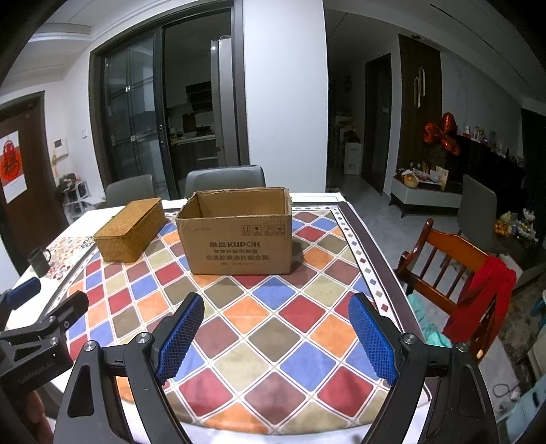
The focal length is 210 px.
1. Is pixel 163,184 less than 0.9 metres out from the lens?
no
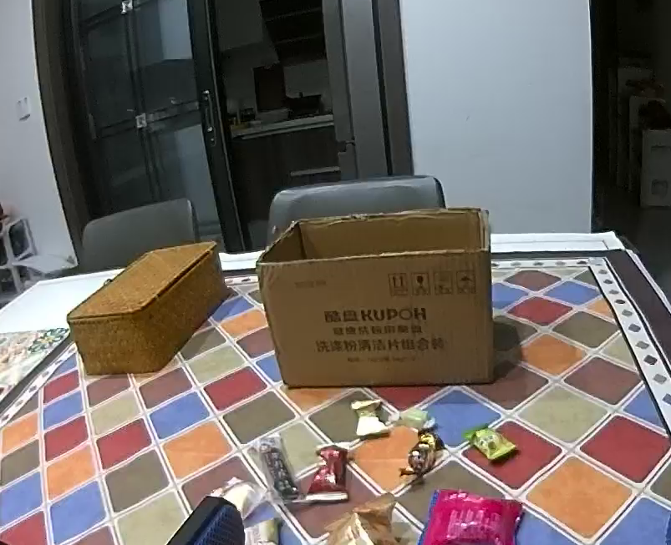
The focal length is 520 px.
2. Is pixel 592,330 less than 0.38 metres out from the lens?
no
